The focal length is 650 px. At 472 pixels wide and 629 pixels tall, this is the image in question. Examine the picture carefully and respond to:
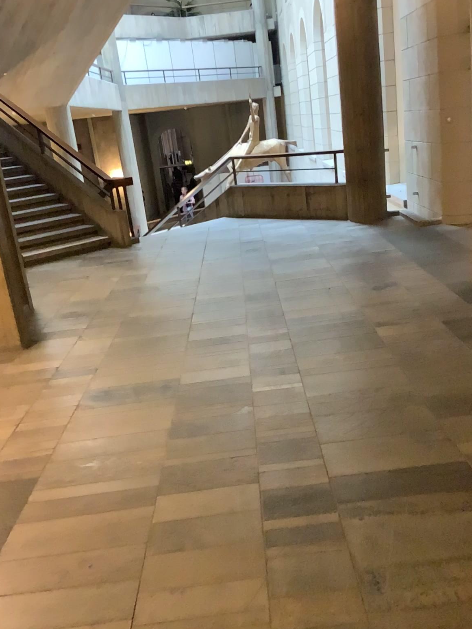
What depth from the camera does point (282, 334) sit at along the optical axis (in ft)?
15.4

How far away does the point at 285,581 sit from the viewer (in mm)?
2224

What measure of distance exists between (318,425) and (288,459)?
13.8 inches

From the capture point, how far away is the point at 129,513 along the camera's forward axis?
2759mm

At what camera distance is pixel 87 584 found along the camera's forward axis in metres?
2.36

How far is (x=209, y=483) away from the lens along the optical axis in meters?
2.91

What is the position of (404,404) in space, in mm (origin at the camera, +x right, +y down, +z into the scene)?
(887, 474, 3396)

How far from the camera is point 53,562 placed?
2505 millimetres

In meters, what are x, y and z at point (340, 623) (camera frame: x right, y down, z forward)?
(0.32, 0.96, 2.01)

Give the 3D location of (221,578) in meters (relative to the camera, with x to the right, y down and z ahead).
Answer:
(-0.05, 0.93, 2.29)

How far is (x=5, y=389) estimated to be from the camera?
441cm

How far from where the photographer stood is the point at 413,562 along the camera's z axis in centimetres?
222

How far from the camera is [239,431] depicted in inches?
132

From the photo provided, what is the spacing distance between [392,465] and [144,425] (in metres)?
1.40
